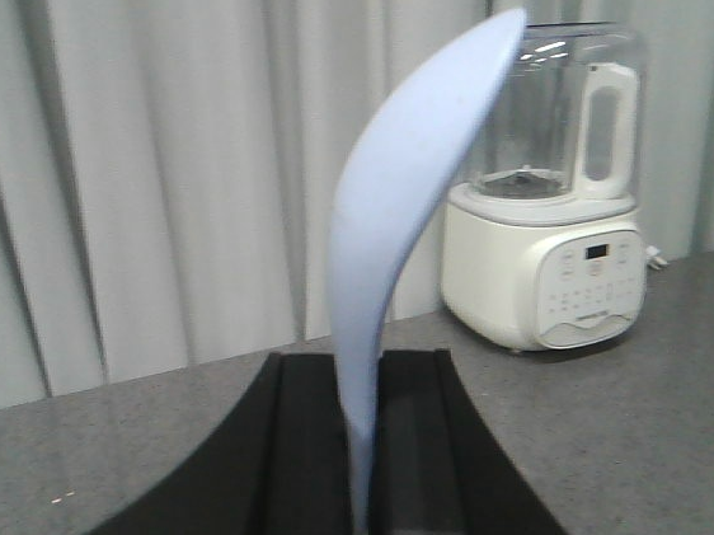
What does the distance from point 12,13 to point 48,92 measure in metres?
0.080

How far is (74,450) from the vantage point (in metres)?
0.626

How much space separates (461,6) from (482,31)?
2.313ft

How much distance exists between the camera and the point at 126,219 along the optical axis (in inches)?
26.98

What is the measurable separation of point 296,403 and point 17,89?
0.627 m

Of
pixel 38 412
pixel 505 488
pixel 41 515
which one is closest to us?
pixel 505 488

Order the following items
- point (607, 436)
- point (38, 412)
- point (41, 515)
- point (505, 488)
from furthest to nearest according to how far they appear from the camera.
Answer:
point (38, 412) → point (607, 436) → point (41, 515) → point (505, 488)

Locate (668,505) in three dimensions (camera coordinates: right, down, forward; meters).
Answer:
(0.253, 0.193, 0.524)

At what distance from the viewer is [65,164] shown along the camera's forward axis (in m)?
0.658

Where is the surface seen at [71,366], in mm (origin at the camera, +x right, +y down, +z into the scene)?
(-323, 112, 721)

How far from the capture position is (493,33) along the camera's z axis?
93 millimetres

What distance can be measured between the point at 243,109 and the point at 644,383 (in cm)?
52.7

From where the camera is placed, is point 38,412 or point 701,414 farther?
point 38,412

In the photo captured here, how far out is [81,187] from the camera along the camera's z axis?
2.142 feet

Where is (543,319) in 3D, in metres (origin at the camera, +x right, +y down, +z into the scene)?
(0.204, 0.057, 0.693)

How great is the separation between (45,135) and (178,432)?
32.9 centimetres

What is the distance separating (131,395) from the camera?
0.709 m

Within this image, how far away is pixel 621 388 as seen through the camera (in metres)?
0.677

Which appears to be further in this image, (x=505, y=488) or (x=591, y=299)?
(x=591, y=299)

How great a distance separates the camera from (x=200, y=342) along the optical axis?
2.574 ft

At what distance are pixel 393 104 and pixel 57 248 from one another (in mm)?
662

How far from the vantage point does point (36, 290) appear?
2.218ft

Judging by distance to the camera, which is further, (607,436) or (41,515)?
(607,436)
